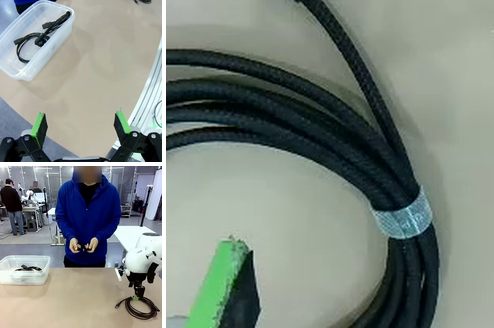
Range to the point at (x=181, y=75) (cm)? Just the number. 16.8
Compare the point at (x=325, y=48) with the point at (x=487, y=316): which one is closer to the camera? point at (x=325, y=48)
I'm wondering how far the point at (x=181, y=75) is from the coil @ (x=204, y=99). In cm, please. Just the number. 1.3
How far from the camera would you say the point at (x=238, y=54) is (cm)? Just the number. 16.4
Estimate depth: the coil @ (x=204, y=99). In cm, please. Just the number. 16.3
Along the viewing direction, how far away is the point at (x=298, y=208) (cm)? Just the number. 18.6
